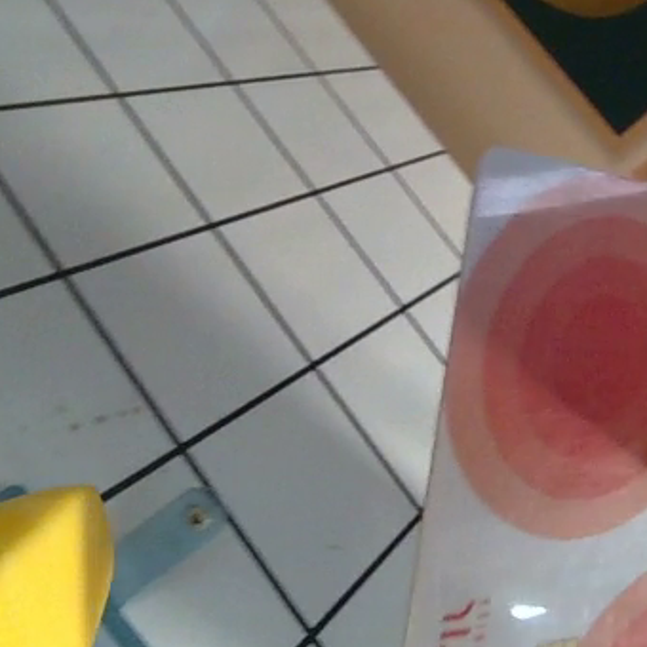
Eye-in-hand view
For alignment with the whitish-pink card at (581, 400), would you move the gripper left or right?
Right!
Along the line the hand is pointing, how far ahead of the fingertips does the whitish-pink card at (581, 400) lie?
Something like 0.7 inches.
